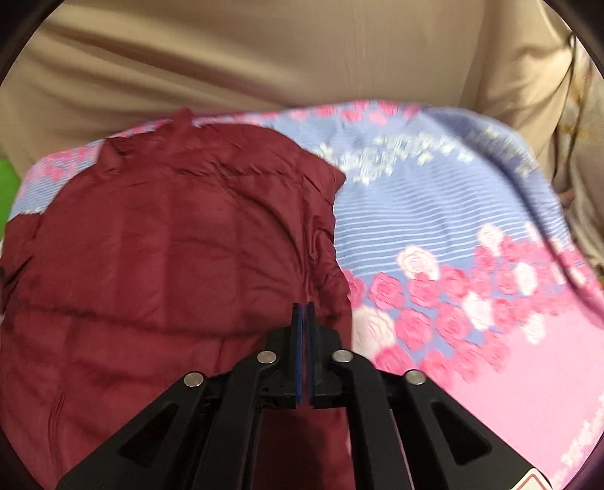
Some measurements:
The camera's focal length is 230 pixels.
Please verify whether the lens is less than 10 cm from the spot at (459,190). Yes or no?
No
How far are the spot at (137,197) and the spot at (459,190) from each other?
About 33.9 cm, straight-line.
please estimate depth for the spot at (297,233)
Roughly 17.5 cm from the viewpoint.
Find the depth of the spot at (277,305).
15.2 cm or so.
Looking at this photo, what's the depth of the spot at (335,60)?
24.0 cm or so.
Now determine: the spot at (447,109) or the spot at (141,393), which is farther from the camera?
The spot at (447,109).
